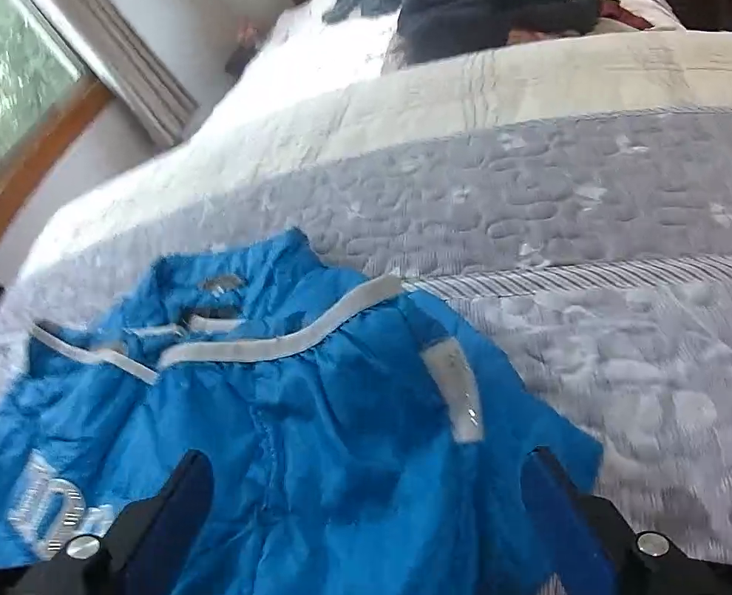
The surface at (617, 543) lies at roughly 6.8 centimetres from the camera.
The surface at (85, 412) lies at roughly 24.7 centimetres from the camera.
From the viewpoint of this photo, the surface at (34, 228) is 141.6 centimetres away.
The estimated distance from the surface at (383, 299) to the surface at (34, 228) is 181.5 centimetres.
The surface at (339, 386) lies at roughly 16.4 centimetres from the camera.
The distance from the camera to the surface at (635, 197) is 23.5 centimetres.
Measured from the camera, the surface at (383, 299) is 17.6 centimetres away.
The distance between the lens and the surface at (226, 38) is 235.5 centimetres.
